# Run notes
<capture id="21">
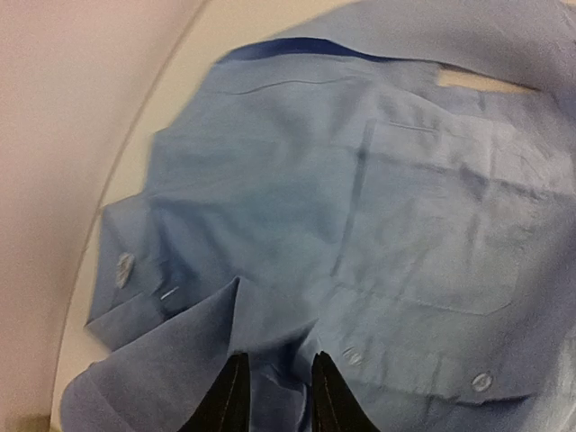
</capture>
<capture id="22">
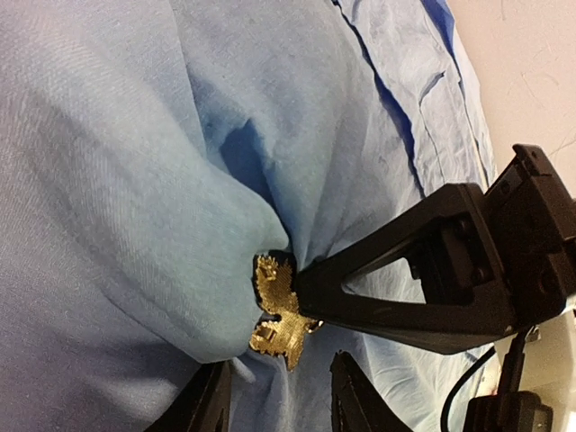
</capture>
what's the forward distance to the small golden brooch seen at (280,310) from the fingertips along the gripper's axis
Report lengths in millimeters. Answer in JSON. {"answer_mm": 21}
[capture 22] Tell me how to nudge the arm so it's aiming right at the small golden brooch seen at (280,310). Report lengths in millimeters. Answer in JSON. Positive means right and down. {"right_mm": 1, "down_mm": -8}
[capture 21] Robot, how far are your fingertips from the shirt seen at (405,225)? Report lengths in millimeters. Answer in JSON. {"answer_mm": 137}
